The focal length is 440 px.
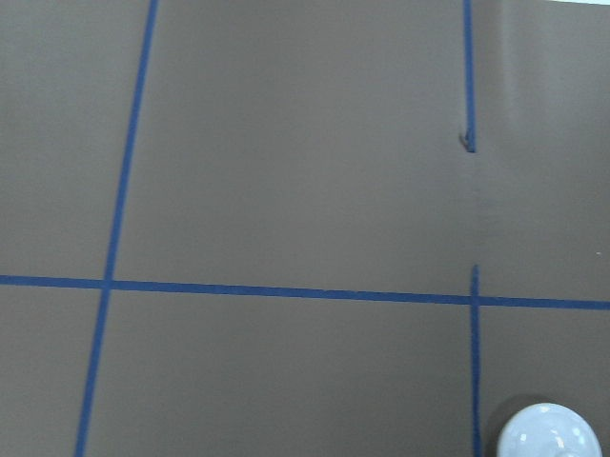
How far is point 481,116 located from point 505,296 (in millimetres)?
190

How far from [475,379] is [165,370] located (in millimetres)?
289

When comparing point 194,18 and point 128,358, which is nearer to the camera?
point 128,358

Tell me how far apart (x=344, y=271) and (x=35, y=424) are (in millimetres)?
302

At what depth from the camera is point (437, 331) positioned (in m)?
0.43

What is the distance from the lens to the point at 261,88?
45.3 centimetres

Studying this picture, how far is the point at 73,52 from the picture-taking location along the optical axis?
0.44m

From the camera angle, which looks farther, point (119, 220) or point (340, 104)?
point (340, 104)

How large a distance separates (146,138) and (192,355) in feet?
0.69

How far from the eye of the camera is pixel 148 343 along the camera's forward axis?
0.40 metres

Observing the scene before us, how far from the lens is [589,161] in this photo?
47.4 centimetres

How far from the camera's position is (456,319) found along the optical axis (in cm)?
43.1

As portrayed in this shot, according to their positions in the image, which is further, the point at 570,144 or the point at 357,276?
the point at 570,144

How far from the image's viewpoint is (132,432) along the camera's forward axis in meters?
0.39

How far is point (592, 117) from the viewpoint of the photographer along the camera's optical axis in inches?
19.05

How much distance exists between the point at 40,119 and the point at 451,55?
0.42m

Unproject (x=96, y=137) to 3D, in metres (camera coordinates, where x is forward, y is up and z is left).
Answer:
(0.427, 0.090, 0.201)

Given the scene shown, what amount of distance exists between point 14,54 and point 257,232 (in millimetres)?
297

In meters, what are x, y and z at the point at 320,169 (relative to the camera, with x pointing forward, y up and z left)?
(0.443, 0.061, -0.015)

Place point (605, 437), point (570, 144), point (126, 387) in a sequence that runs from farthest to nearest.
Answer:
1. point (570, 144)
2. point (605, 437)
3. point (126, 387)

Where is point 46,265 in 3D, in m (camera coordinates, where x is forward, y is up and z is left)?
(0.402, -0.031, 0.235)

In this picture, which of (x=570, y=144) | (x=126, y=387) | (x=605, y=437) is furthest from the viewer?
(x=570, y=144)

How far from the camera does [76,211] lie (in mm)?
412
